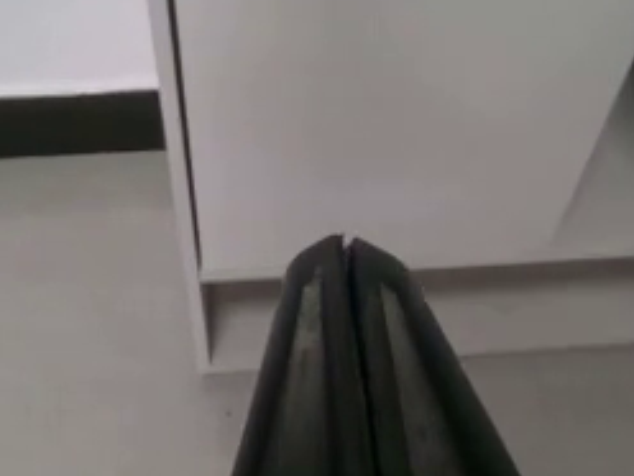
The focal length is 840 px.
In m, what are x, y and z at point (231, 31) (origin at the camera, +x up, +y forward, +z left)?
(0.110, 0.453, 0.048)

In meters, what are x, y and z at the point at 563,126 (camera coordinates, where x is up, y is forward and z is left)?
(0.070, 0.545, -0.155)

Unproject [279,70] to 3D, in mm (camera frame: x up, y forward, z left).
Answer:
(94, 477, 23)

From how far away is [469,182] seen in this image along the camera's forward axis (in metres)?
0.57

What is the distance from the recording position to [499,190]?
0.58 meters

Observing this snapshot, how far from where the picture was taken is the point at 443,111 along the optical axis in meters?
0.52

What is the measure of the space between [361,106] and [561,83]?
122mm

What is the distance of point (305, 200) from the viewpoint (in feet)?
1.85

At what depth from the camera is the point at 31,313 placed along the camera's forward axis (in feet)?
2.45

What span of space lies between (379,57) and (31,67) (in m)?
0.43

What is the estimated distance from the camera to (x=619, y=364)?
773mm

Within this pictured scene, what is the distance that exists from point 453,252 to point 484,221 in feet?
0.12

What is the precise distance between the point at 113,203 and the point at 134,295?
0.11 meters

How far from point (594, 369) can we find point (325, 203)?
0.35 m

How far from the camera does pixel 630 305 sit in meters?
0.79

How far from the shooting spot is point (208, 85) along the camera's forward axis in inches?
18.77

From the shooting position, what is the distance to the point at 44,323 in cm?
74.1
